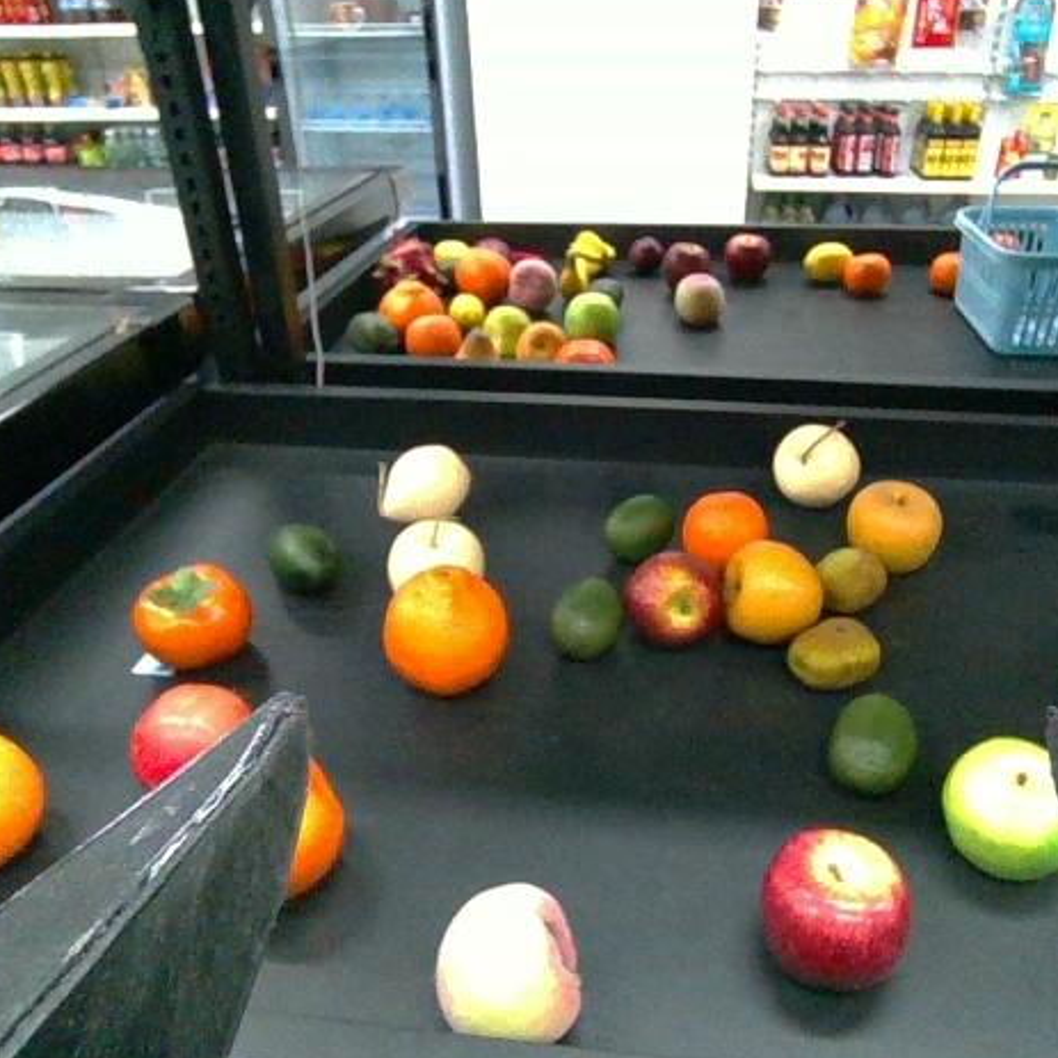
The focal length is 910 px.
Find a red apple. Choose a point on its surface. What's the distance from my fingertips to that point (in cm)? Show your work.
Where the fingertips would meet: at (670, 732), depth ≈ 10.0 cm
Red apple: at (835, 892), depth ≈ 49.5 cm
Ahead = object depth − fingertip depth = 49.5 − 10.0 = 39.5 cm
Right of the fingertips ≈ 12.1 cm
Down from the fingertips ≈ 17.7 cm
Total distance = √(ahead² + right² + down²) = √(39.5² + 12.1² + 17.7²) = 44.9 cm
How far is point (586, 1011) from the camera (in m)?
0.505
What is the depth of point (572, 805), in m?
0.628
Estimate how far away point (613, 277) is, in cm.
181.2
